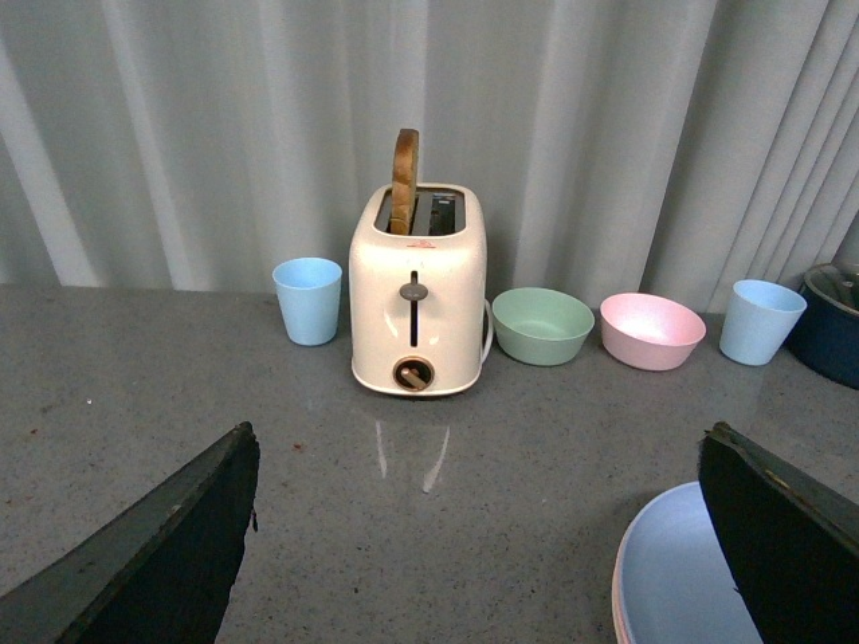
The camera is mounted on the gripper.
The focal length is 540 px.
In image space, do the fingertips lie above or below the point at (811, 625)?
above

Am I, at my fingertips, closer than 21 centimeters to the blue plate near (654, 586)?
no

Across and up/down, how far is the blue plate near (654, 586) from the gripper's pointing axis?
14.5 centimeters right and 26.4 centimeters down

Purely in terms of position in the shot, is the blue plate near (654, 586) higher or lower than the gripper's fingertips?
lower

